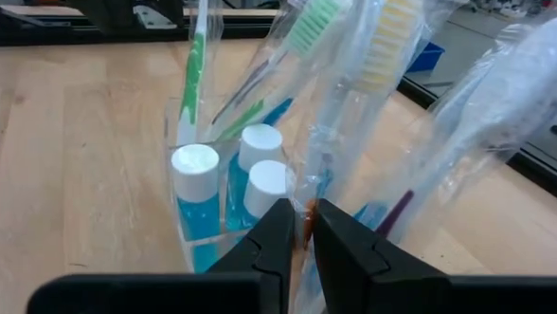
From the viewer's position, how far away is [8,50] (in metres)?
0.384

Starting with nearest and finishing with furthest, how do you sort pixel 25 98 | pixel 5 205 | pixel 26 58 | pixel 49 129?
pixel 5 205, pixel 49 129, pixel 25 98, pixel 26 58

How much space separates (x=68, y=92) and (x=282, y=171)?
31.3cm

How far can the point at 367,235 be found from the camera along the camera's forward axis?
0.246 feet

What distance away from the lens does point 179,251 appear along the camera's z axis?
0.693 feet

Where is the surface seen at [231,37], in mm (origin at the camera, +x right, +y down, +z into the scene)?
(-82, -208, 528)

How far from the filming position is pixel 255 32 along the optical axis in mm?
547

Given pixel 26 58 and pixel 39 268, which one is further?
pixel 26 58

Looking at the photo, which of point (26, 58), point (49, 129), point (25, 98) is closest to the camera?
point (49, 129)

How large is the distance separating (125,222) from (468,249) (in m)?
0.273

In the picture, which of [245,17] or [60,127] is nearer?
[60,127]

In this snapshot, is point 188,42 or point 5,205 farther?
point 188,42

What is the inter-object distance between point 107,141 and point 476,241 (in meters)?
0.343

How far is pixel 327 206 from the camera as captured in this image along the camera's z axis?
0.097 meters

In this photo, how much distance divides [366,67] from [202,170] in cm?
8.2

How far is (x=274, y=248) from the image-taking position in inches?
2.67

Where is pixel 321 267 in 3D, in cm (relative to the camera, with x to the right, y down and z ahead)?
(1.3, 3.3, 9.1)

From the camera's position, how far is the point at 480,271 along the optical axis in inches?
9.39

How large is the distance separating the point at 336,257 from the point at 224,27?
52.0cm

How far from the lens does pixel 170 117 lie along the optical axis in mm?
319

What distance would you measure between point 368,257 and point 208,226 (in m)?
0.099

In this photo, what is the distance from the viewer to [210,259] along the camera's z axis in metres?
0.151

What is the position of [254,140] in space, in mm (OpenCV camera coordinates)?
(-13, -9, 161)
